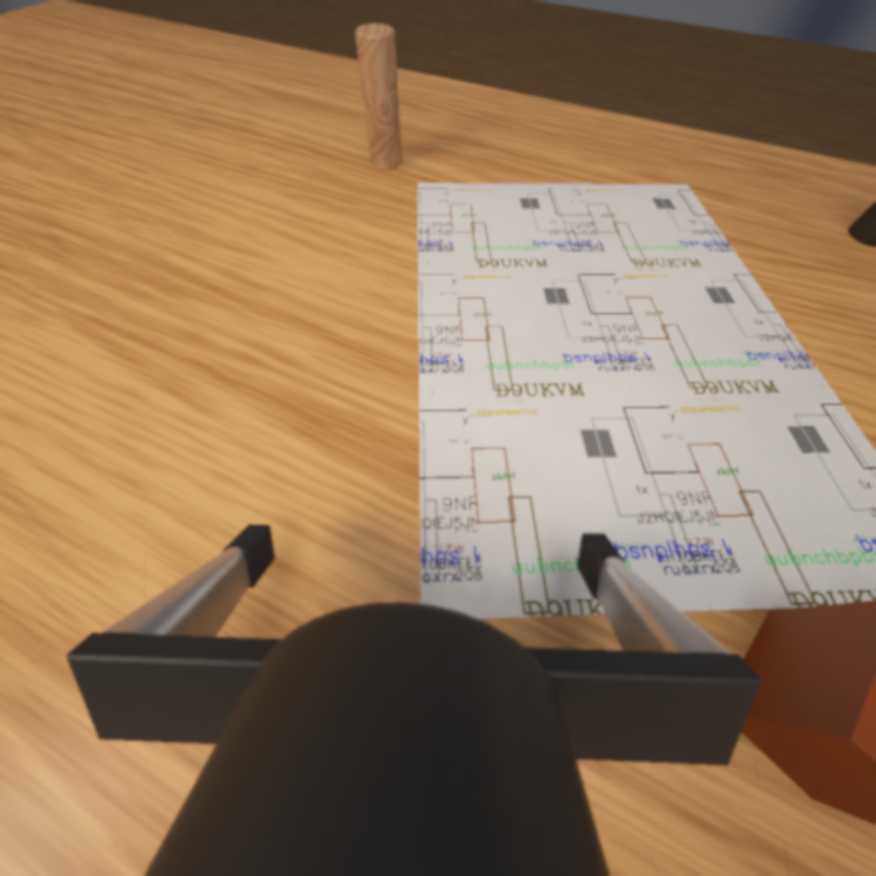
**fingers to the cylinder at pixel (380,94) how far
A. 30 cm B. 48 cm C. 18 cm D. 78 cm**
A. 30 cm

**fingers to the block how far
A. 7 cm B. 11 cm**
B. 11 cm

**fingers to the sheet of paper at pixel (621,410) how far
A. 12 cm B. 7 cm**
A. 12 cm

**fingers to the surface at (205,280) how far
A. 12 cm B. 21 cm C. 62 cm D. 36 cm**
B. 21 cm

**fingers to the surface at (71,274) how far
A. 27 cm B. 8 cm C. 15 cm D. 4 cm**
A. 27 cm

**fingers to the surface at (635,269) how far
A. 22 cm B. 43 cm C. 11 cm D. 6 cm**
A. 22 cm

